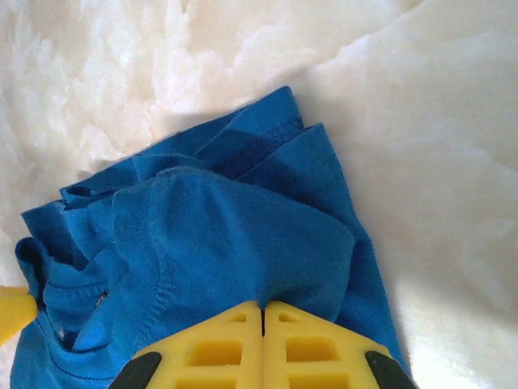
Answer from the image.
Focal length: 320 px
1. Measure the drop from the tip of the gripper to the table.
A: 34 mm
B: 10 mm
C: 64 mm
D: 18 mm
A
